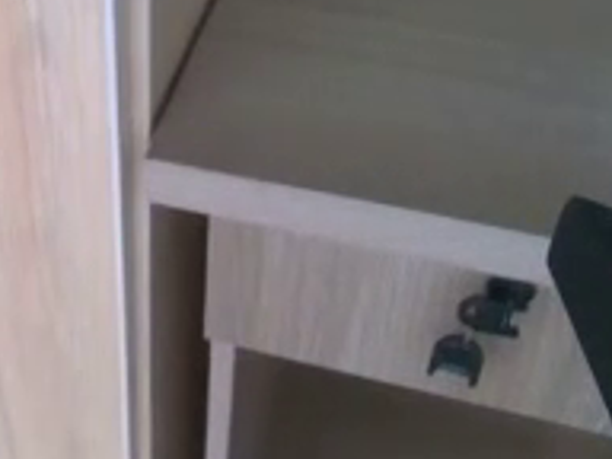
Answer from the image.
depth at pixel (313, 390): 1.088 m
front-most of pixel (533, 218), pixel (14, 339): pixel (533, 218)
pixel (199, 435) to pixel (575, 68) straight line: 0.397 m
